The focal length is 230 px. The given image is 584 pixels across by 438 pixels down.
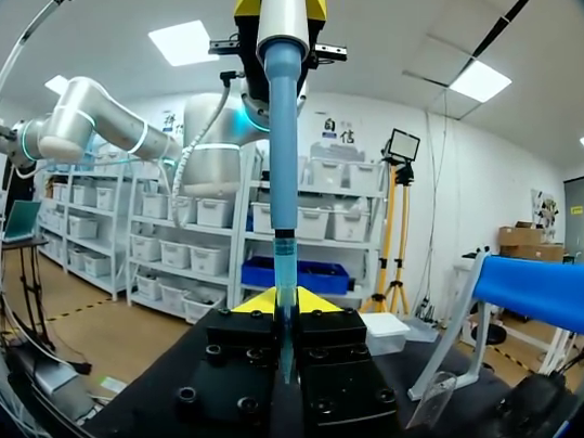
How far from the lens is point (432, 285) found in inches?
88.20

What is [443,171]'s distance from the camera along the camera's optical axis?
2303 mm

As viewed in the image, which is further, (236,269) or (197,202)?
(197,202)

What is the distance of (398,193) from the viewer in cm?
226.8

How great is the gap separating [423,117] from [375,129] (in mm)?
744

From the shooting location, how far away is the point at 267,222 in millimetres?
1760

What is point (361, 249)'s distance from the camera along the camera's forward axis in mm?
2281

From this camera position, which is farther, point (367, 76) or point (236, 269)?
point (367, 76)

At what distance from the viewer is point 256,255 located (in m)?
2.339

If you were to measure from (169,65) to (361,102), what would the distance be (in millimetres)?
2296

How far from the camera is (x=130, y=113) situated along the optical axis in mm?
424

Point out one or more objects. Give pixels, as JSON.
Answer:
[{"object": "tube", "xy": [284, 271]}]

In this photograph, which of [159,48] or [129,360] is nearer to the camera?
[129,360]

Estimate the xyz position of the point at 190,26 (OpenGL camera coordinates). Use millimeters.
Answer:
(-882, 1646, -1298)

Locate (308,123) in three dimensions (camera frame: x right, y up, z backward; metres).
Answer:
(0.183, 1.060, -2.378)

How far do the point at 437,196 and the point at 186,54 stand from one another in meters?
3.173

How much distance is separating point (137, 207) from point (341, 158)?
233.1cm

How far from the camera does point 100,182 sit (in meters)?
2.360
